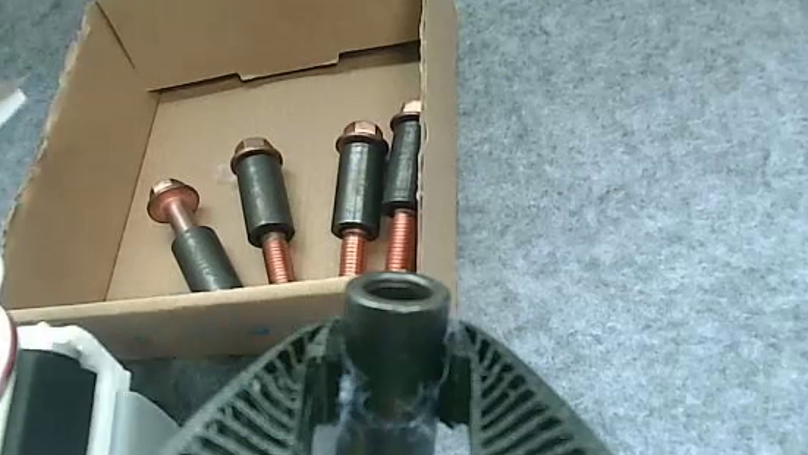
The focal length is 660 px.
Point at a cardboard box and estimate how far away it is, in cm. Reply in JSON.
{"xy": [285, 41], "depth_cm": 29.1}
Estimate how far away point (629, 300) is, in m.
0.214
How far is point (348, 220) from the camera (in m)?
0.239
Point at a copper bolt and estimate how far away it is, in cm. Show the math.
Pixel: (173, 198)
Endpoints: (170, 224), (176, 179)
Size in the image = sqrt((176 - 170)^2 + (224 - 179)^2) = 45 px
Physical size: about 1.8 cm
Depth = focal length * physical size / size in the image = 660 * 1.8 / 45 = 26.4 cm
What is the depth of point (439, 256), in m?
0.212
